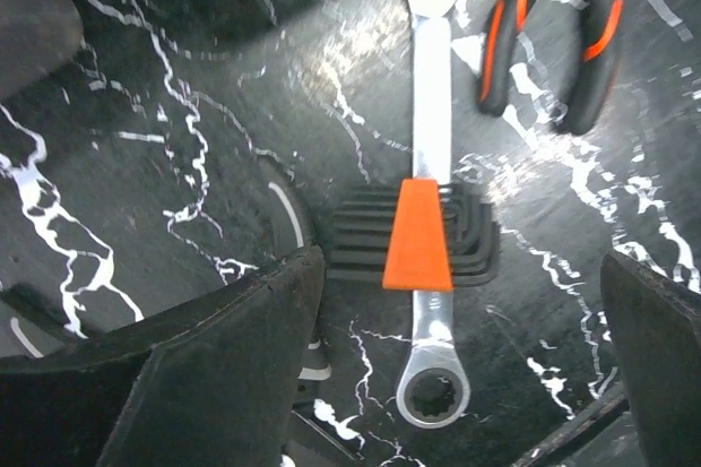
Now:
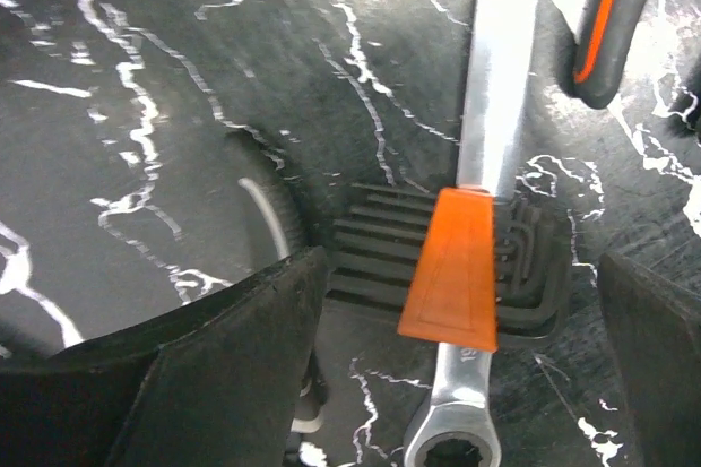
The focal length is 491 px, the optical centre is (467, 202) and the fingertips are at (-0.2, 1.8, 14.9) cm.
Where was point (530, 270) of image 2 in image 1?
[468, 228]
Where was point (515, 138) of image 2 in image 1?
[449, 144]
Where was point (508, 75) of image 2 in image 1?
[437, 102]
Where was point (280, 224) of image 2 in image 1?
[297, 217]
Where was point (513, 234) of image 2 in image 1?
[454, 204]
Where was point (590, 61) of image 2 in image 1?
[487, 85]
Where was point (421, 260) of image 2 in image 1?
[394, 230]
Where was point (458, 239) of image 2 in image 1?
[417, 211]
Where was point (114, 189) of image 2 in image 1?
[180, 203]
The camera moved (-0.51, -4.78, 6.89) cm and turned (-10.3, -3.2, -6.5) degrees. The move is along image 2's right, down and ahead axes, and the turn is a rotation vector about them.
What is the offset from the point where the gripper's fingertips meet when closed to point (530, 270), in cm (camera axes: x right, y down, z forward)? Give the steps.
Same point in image 1: (468, 228)
Lens distortion: small
With the camera's turn undone = (468, 228) rotated by (10.3, 3.2, 6.5) degrees = (498, 141)
Shift in y = 141 - 270 = -129 px
Pixels from centre = 141 - 202 = -61 px
Depth = (focal length × move down - pixels from centre × move ahead) / shift = (491 × (-4.78) - (-61) × 6.89) / (-129) = (-2346.98 - (-420.29)) / (-129) = -1926.69 / (-129) = 14.9 cm
Right of the camera = (x - centre x) × depth / focal length = (530 - 467) × 14.9 / 491 = 1.9 cm
Down from the camera = (y - centre y) × depth / focal length = (270 - 202) × 14.9 / 491 = 2.1 cm
Offset = (right, down, depth) - fingertips = (1.9, 2.1, 14.9) - (-0.2, 1.8, 14.9) = (2.1, 0.3, 0.0) cm
Between the fingers? maybe
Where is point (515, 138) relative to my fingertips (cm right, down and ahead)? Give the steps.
Same point in image 1: (449, 144)
Lens distortion: small
With the camera's turn undone = (449, 144) rotated by (10.3, 3.2, 6.5) degrees = (488, 52)
Shift in y = 52 - 138 = -86 px
Pixels from centre = 52 - 202 = -150 px
Depth = (focal length × move down - pixels from centre × move ahead) / shift = (491 × (-4.78) - (-150) × 6.89) / (-86) = (-2346.98 - (-1033.5)) / (-86) = -1313.48 / (-86) = 15.3 cm
Right of the camera = (x - centre x) × depth / focal length = (515 - 467) × 15.3 / 491 = 1.5 cm
Down from the camera = (y - centre y) × depth / focal length = (138 - 202) × 15.3 / 491 = -2.0 cm
Offset = (right, down, depth) - fingertips = (1.5, -2.0, 15.3) - (-0.2, 1.8, 14.9) = (1.7, -3.8, 0.4) cm
Between the fingers? no
